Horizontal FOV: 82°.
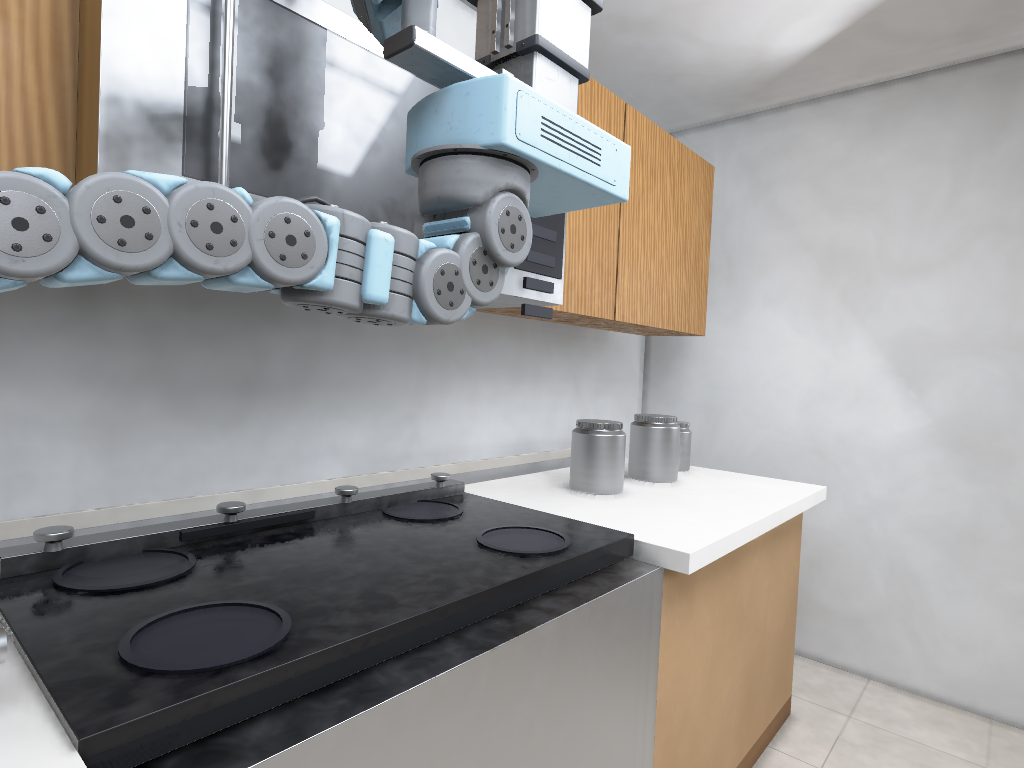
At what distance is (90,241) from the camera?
0.458m

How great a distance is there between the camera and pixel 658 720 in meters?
1.405

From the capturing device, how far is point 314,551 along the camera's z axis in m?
1.176

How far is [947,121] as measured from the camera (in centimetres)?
243.0

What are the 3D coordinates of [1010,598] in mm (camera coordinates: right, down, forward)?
(1934, 832, 2287)

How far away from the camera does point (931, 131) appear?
8.087 ft

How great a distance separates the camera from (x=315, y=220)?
23.24 inches

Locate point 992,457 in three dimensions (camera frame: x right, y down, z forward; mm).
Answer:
(1896, 290, 2327)

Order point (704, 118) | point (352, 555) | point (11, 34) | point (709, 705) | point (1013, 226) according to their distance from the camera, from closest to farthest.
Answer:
point (11, 34), point (352, 555), point (709, 705), point (1013, 226), point (704, 118)

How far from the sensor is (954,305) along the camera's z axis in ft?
7.905

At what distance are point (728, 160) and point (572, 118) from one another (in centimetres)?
254.3

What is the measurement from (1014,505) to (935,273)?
96.3cm

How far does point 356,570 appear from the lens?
108.1 centimetres

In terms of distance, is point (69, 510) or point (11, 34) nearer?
point (11, 34)

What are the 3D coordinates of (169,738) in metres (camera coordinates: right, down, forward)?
(-0.374, 0.387, 0.643)

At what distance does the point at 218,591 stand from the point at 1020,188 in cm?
298.4

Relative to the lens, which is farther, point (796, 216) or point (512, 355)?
point (796, 216)

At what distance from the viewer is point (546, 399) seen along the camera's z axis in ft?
8.744

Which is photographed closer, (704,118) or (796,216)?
(796,216)

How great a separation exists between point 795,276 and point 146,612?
2838 millimetres

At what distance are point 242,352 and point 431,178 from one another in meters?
1.071

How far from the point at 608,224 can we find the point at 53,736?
74.05 inches

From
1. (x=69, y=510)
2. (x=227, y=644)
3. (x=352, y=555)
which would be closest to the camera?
(x=227, y=644)
